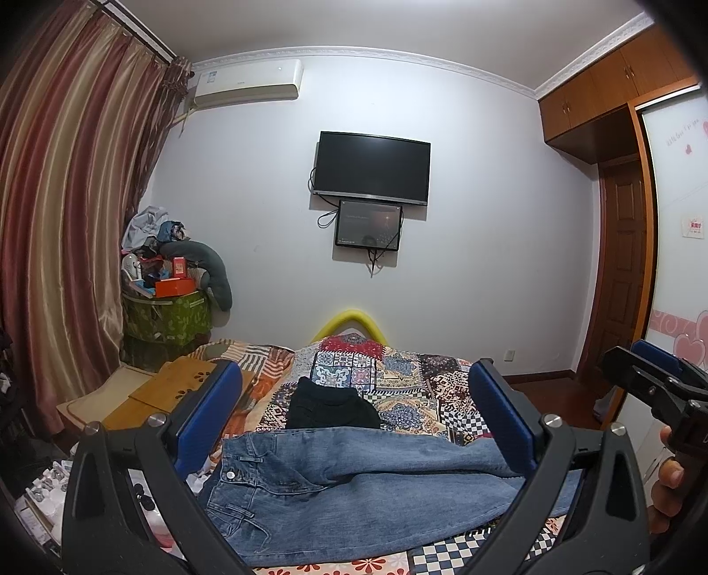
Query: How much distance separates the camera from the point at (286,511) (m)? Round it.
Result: 0.3 m
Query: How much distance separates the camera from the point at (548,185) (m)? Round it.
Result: 1.7 m
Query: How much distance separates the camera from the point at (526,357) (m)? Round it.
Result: 1.9 m
